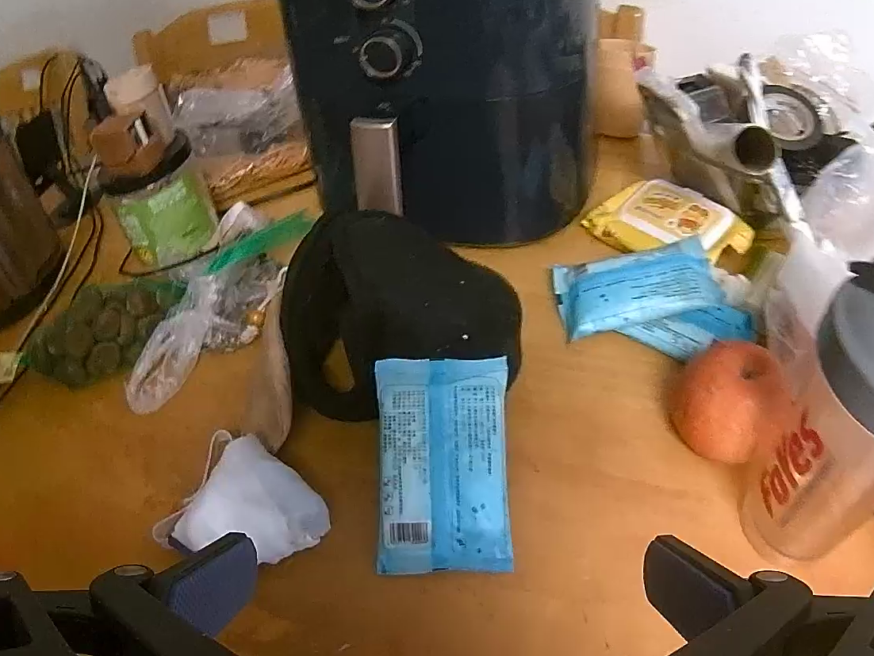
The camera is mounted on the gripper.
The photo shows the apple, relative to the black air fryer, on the right.
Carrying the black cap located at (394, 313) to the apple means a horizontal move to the right in the frame.
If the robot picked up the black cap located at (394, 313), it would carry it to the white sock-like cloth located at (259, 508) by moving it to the left in the frame.
